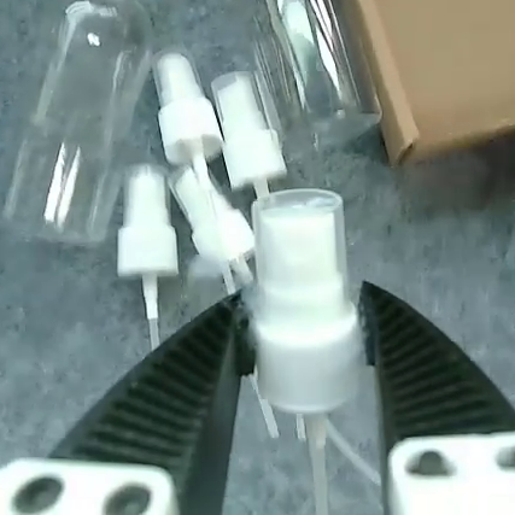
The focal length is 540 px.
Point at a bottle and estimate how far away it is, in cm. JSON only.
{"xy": [68, 176], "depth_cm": 22.8}
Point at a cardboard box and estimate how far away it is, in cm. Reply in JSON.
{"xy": [493, 35], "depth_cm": 21.9}
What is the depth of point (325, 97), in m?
0.223
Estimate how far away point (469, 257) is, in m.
0.216
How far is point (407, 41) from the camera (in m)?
0.221
